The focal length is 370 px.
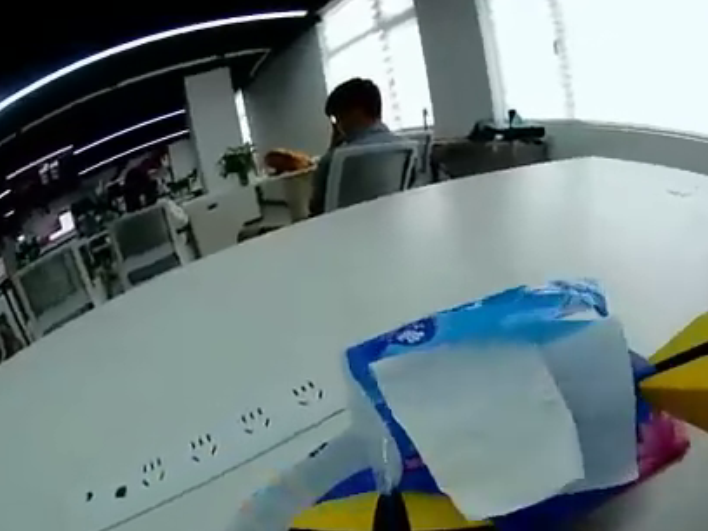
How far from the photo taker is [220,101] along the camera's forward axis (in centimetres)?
526.9

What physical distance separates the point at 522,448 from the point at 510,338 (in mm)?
40

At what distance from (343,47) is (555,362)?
15.825 ft

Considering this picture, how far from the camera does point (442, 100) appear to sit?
9.492 ft

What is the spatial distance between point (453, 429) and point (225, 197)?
3063 millimetres

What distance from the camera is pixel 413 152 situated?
1505 millimetres

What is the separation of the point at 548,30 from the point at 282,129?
4.355m

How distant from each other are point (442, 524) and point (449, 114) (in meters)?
3.193

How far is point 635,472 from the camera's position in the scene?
85 millimetres

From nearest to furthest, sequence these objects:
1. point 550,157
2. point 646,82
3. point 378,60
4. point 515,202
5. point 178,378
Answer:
1. point 178,378
2. point 515,202
3. point 646,82
4. point 550,157
5. point 378,60

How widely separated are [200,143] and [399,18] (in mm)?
3533

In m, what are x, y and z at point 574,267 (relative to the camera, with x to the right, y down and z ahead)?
(0.246, -0.005, 0.362)

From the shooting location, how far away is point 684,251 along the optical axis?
34.7cm

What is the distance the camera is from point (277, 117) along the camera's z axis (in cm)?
552.0

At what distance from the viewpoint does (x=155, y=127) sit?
514.1 centimetres

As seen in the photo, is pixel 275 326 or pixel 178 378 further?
pixel 275 326

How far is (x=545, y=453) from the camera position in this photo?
8.3cm

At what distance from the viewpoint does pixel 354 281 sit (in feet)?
1.441

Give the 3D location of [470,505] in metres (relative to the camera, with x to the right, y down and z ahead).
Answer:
(0.031, 0.065, 0.082)

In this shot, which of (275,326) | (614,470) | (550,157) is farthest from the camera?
(550,157)

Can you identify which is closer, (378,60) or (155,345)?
(155,345)

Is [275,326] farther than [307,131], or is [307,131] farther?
[307,131]

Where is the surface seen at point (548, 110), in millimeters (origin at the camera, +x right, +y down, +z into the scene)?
(1246, -1092, 2069)
